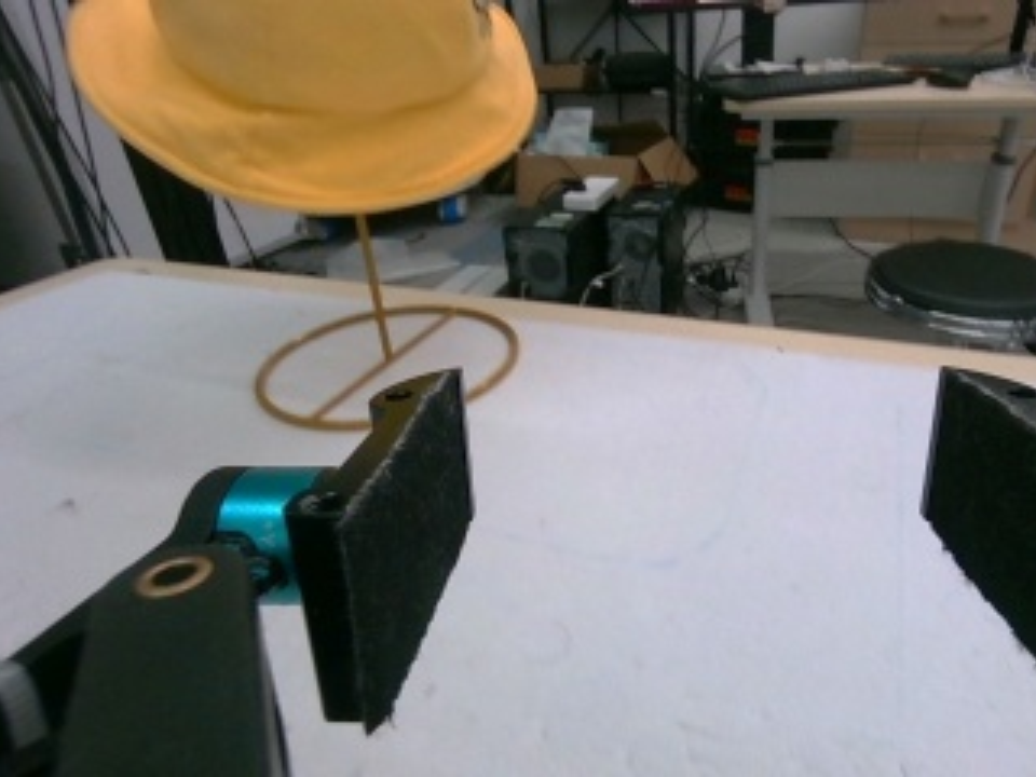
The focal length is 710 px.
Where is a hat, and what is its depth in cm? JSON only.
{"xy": [322, 105], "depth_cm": 28.8}
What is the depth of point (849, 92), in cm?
139.9
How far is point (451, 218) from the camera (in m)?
2.98
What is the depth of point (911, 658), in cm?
23.7
